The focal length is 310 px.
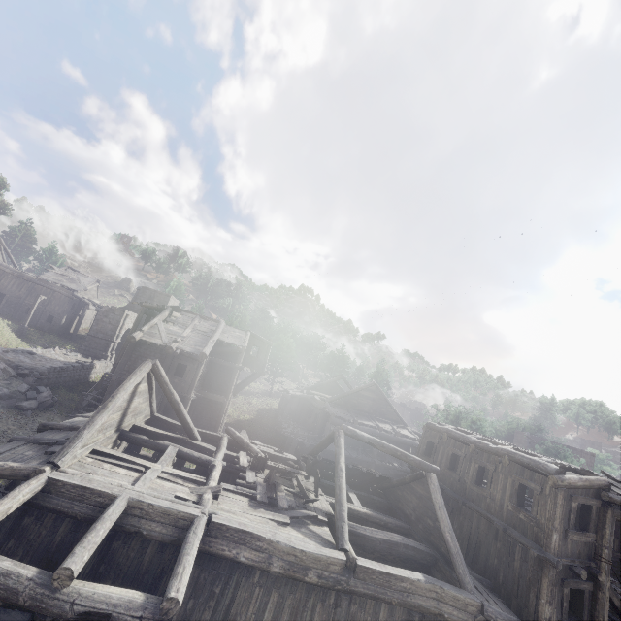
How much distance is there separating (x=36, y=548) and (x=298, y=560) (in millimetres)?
7057

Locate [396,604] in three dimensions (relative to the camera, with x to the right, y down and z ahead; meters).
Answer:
(2.61, 8.95, 9.44)

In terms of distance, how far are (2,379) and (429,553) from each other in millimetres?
26246

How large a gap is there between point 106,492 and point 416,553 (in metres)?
11.2

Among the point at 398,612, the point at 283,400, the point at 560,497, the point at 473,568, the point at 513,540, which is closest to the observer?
the point at 398,612

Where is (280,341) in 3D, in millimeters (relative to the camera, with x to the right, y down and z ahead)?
(-4432, 4577, 46500)

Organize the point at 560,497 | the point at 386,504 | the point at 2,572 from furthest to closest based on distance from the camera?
the point at 386,504 → the point at 560,497 → the point at 2,572

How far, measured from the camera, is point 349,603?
30.5ft

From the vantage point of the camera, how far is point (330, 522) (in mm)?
11945

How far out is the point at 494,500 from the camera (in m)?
13.9

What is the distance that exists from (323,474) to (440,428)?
7569 mm

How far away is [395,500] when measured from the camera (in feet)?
53.3

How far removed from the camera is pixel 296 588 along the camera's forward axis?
9133 millimetres

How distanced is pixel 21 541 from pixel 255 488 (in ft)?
22.7

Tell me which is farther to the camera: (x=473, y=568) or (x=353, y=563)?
(x=473, y=568)

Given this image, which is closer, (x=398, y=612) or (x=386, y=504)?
(x=398, y=612)

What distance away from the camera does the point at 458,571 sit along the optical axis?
10.8m

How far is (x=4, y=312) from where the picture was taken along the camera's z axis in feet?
127

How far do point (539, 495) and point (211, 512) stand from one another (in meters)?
12.3

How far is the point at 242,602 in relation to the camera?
8797 mm

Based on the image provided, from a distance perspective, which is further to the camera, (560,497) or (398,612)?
(560,497)

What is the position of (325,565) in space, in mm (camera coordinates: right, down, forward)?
(453, 7678, 9359)

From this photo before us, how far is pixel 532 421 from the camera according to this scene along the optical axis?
63.7 m
